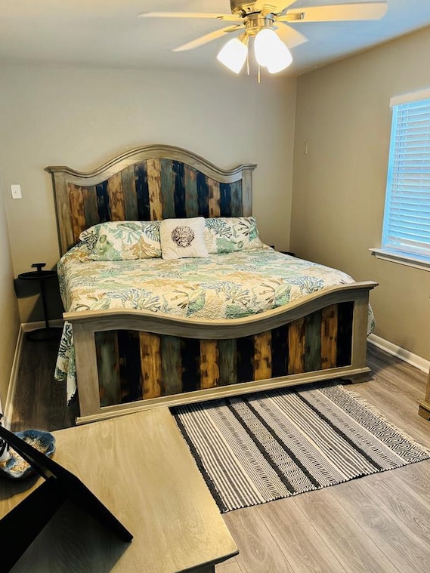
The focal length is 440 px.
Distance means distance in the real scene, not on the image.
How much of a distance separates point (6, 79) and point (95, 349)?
2573mm

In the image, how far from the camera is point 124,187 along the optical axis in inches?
157

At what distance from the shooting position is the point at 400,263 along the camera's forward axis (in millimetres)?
3265

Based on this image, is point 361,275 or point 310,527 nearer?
point 310,527

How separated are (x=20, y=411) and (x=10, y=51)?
257 cm

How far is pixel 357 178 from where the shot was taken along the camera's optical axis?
3.63 m

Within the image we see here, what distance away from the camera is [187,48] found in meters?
3.12

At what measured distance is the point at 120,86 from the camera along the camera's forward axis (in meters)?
3.88

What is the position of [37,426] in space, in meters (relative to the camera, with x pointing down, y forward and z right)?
(0.81, 2.51, -1.02)

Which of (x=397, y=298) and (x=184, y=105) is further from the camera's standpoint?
(x=184, y=105)

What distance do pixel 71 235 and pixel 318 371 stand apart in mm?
2460

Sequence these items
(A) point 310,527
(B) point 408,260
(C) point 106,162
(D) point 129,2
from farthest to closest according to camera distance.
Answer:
(C) point 106,162
(B) point 408,260
(D) point 129,2
(A) point 310,527

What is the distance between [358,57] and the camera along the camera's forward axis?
11.4ft

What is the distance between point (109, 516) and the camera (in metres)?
0.88

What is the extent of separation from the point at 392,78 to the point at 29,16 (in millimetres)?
2441

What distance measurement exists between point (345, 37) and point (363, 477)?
279cm

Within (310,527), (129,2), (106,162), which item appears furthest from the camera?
(106,162)

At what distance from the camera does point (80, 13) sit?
2.49 meters

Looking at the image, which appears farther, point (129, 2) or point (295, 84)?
point (295, 84)

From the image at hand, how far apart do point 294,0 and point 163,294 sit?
5.27ft

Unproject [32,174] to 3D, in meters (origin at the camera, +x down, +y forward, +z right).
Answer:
(-0.97, 3.80, -1.57)

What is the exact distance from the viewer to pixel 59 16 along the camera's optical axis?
8.35 feet

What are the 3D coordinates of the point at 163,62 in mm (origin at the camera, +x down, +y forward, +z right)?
(-1848, 3636, -423)
